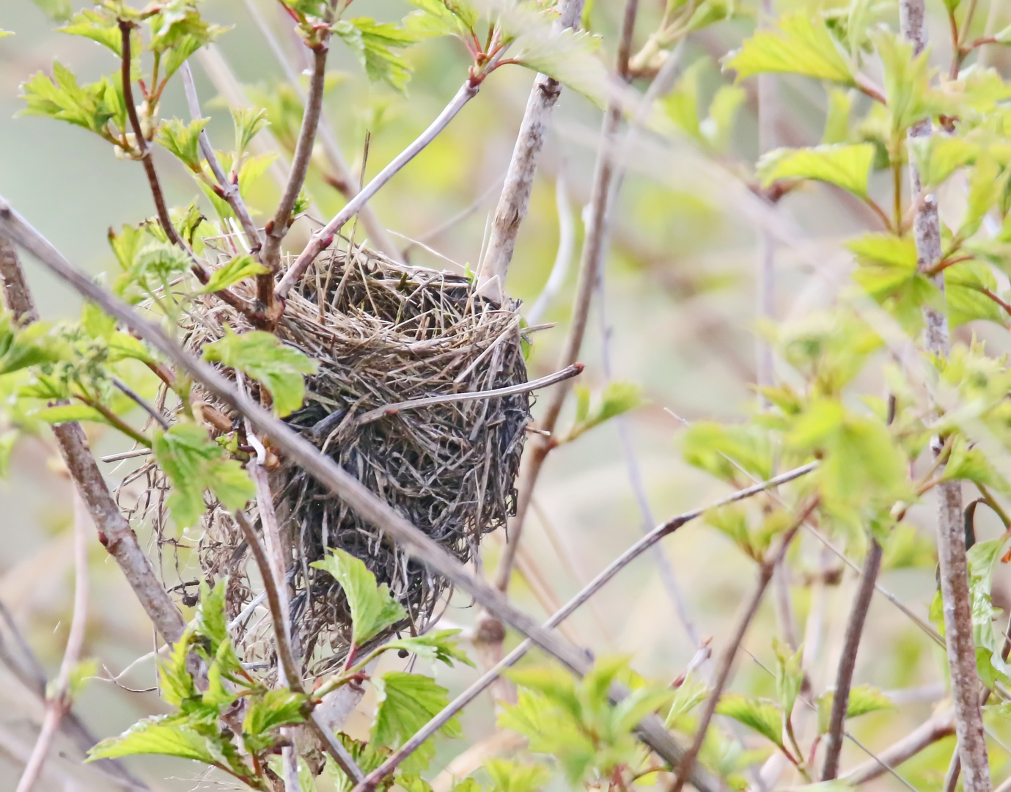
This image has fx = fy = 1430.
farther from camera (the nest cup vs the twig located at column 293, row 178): the nest cup
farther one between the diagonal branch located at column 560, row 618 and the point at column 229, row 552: the point at column 229, row 552
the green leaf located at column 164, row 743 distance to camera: 0.41 meters
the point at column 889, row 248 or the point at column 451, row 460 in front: the point at column 889, row 248
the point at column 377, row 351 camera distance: 0.54 meters
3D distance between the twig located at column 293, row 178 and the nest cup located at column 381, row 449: 0.15 meters
